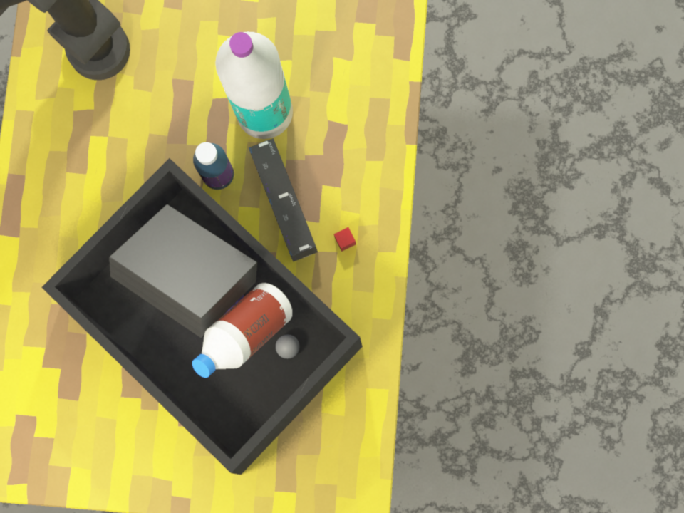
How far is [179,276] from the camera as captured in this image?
1826 millimetres

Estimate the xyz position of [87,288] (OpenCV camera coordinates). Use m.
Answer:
(-0.385, 0.049, 2.000)

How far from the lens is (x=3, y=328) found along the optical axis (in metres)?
2.00

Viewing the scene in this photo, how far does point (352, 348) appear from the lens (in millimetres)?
1881

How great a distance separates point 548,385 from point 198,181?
3.333ft

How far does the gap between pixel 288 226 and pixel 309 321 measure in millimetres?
146

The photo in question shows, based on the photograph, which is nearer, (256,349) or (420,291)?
(256,349)

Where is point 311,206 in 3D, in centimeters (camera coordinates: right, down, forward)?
(-4.6, -7.5, 201.1)

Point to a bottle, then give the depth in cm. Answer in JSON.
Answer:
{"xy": [213, 166], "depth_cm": 192.0}

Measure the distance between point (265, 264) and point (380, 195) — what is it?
211 mm

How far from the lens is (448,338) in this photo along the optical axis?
2739 mm

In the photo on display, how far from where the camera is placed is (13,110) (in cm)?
205.9

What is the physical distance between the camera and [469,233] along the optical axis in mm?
2777

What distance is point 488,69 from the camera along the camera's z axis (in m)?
2.84

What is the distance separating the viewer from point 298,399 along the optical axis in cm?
183.9

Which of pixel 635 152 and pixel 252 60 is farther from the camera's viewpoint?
pixel 635 152

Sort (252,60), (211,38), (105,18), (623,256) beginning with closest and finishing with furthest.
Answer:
(252,60)
(105,18)
(211,38)
(623,256)

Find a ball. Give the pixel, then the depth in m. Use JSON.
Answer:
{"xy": [287, 346], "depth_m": 1.935}

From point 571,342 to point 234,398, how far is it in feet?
3.26
